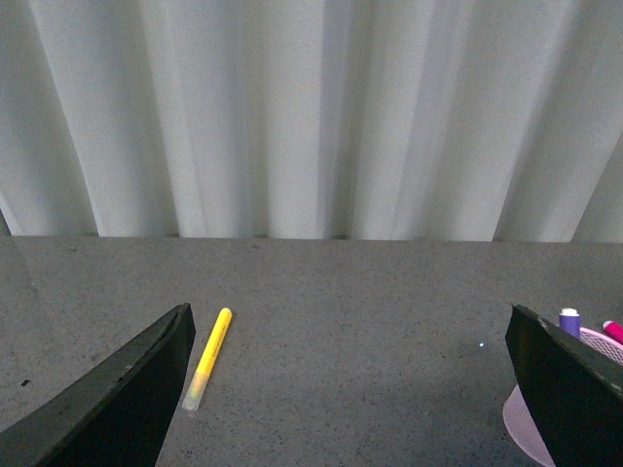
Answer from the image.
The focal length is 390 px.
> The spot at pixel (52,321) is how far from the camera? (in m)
0.464 m
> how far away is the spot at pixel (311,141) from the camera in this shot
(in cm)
55.3 cm
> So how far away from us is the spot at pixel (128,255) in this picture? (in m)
0.587 m
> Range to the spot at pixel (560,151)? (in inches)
23.8 in
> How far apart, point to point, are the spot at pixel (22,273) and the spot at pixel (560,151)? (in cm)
81.8 cm
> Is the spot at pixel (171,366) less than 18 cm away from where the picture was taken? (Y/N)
Y
